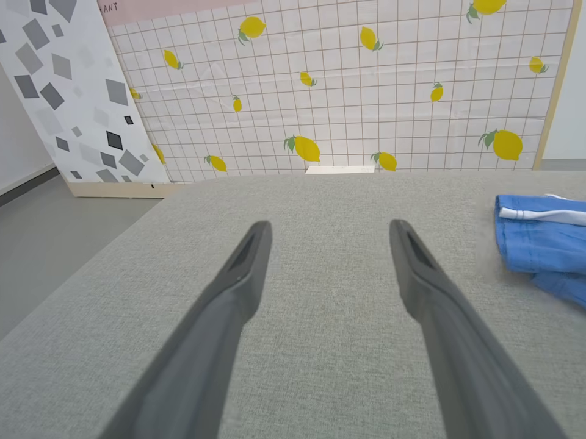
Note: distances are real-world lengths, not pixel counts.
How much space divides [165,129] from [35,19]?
52.4 centimetres

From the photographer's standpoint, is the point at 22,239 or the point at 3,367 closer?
the point at 3,367

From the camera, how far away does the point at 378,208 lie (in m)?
0.34

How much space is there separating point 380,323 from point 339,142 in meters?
0.79

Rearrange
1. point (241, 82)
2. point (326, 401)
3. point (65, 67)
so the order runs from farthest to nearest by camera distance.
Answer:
point (65, 67) > point (241, 82) > point (326, 401)

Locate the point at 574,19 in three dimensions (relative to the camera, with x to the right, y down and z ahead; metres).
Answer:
(0.653, -0.466, 0.592)

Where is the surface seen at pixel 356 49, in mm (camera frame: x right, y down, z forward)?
(167, -455, 761)

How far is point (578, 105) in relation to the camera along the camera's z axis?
2.636 ft

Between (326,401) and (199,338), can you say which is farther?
(326,401)

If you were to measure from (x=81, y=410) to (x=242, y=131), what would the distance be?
2.959 ft

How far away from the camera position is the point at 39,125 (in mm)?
1265

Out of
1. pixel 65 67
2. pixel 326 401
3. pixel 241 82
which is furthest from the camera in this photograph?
pixel 65 67

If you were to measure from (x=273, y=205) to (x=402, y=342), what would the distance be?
23.6 cm

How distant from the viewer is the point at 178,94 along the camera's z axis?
0.99 metres

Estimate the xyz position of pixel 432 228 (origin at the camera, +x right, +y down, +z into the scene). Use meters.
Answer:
(0.141, 0.009, 0.290)

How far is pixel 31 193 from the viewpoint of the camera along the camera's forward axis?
1698 millimetres

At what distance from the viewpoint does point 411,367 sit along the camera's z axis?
187 mm

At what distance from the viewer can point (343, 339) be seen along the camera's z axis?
212 millimetres

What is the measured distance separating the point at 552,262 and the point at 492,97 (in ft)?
2.39

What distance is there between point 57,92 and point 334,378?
56.02 inches

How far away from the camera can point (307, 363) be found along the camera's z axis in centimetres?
20.6

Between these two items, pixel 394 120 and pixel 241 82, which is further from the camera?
pixel 241 82

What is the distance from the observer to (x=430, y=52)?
0.72m
